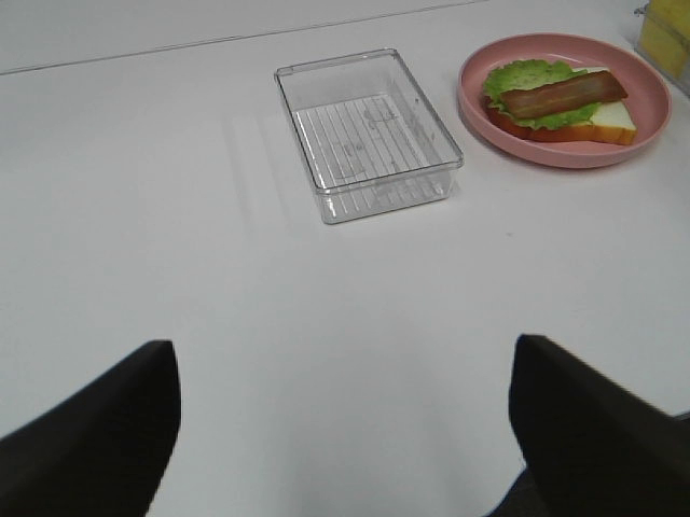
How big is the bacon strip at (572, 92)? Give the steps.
Physical size ≈ 12.1 cm
Opposite edges: (506, 107), (619, 83)
Apparent size = √((619 - 506)² + (107 - 83)²) = 116 px
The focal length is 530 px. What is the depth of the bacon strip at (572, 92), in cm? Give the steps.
Depth = focal length · physical size / apparent size = 530 · 12.1 / 116 = 55.3 cm
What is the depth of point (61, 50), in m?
0.67
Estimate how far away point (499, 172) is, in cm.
51.3
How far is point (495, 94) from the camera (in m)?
0.55
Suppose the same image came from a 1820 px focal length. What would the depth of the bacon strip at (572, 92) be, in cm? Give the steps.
Depth = focal length · physical size / apparent size = 1820 · 12.1 / 116 = 189.8 cm
